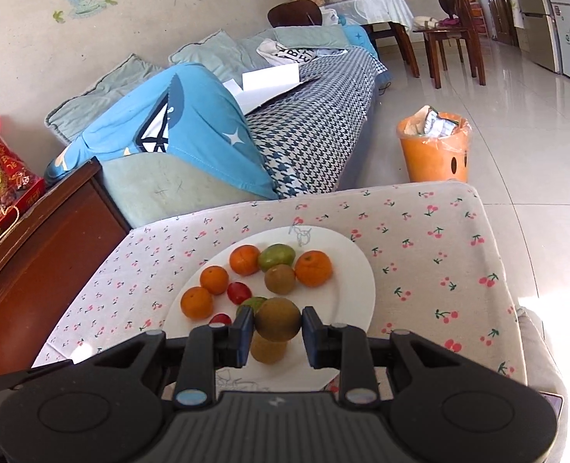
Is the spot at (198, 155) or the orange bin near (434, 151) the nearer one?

The spot at (198, 155) is nearer.

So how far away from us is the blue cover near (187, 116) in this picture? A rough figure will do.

34 cm or so.

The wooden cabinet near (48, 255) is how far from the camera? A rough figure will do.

It's about 37 cm away.

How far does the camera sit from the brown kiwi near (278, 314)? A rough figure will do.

It's 13 cm away.

